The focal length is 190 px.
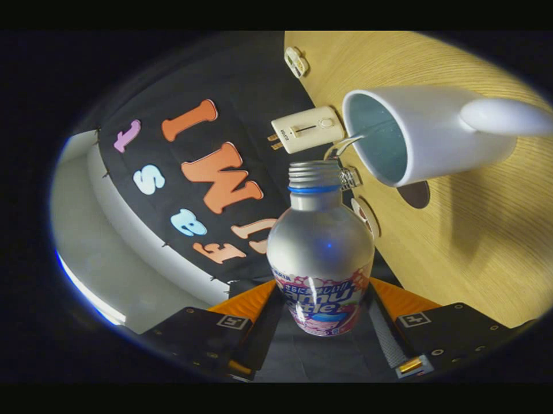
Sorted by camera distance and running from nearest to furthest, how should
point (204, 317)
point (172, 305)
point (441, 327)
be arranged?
point (441, 327) → point (204, 317) → point (172, 305)

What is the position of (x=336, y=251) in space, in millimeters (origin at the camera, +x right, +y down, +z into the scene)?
(30, 26, 89)

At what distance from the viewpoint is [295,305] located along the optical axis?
10.9 centimetres

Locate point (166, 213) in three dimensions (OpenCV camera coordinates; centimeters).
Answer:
(-68.6, 3.7, 102.4)

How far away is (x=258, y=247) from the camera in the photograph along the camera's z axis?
49.38 inches

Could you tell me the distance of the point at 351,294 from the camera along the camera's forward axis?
0.316 ft

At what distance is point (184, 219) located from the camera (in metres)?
1.060

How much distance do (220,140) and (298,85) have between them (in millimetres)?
429

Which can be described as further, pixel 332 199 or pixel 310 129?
pixel 310 129

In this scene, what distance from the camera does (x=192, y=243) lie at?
119.8 centimetres

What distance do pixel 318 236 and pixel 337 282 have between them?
0.105 feet

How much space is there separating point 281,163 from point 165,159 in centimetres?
60.1

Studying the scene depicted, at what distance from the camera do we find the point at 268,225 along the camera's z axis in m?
1.131

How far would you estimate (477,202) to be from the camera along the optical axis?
0.098 metres

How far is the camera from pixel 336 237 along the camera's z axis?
0.298 ft

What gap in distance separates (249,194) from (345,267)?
3.008ft

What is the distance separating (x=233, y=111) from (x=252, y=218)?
666 mm

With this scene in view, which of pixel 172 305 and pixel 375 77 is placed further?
pixel 172 305

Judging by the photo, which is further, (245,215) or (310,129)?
(245,215)

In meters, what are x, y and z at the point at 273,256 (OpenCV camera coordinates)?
(-0.003, 0.032, 0.104)

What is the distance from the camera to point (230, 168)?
881 mm

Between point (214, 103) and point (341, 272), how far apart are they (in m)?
0.859

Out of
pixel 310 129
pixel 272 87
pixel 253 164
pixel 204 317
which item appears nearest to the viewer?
pixel 204 317
